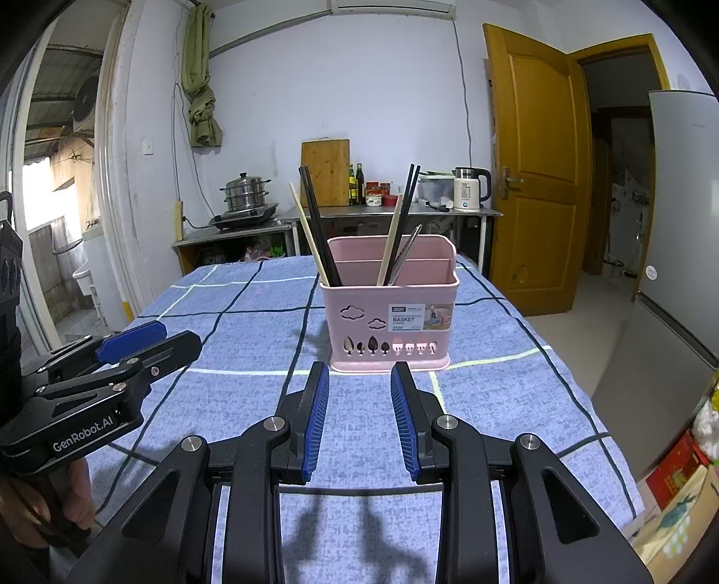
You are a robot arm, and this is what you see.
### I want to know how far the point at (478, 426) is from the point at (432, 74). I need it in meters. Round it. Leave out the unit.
1.97

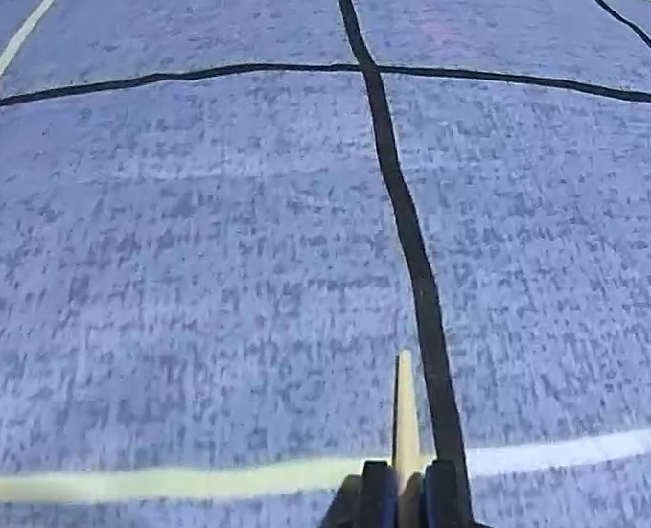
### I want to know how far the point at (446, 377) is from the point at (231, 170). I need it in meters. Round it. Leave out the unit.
0.09

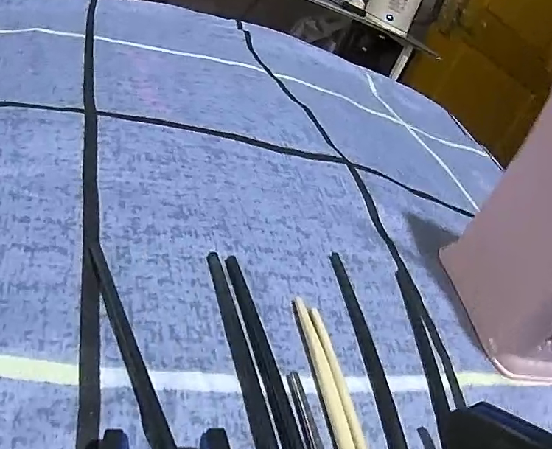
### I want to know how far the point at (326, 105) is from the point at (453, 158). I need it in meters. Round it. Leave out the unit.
0.18

